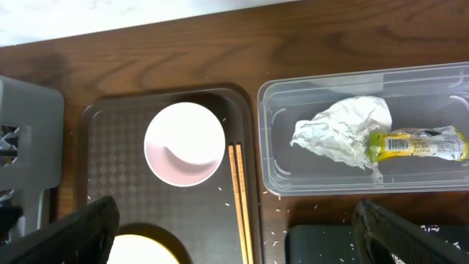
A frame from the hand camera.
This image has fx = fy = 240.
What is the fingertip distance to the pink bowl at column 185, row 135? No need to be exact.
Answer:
The distance separating the pink bowl at column 185, row 135 from the fingertips is 12 in.
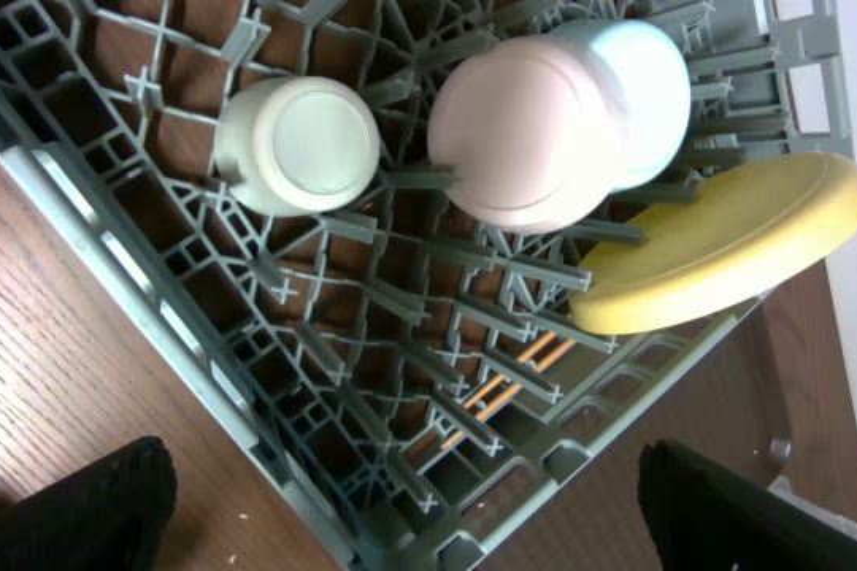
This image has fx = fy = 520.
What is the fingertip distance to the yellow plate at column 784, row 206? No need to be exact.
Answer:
The distance separating the yellow plate at column 784, row 206 from the fingertips is 11 in.
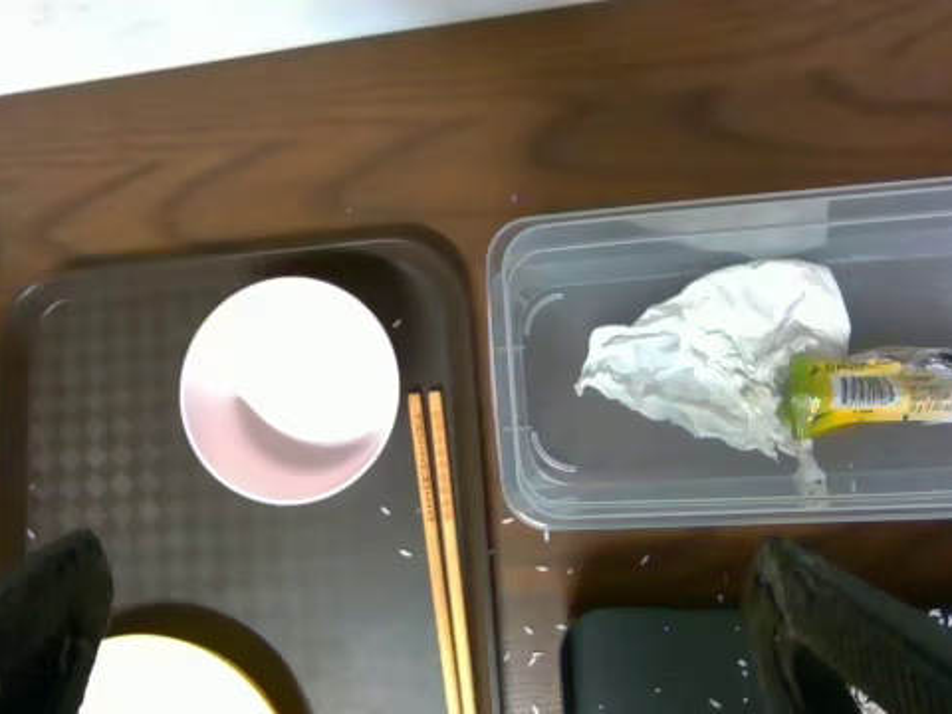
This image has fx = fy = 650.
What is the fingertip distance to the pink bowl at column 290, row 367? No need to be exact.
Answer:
The distance separating the pink bowl at column 290, row 367 from the fingertips is 12 in.
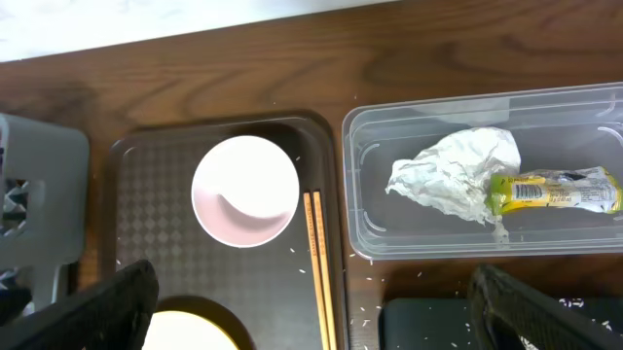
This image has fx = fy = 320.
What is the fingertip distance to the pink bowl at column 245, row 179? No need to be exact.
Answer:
The distance separating the pink bowl at column 245, row 179 from the fingertips is 12 in.
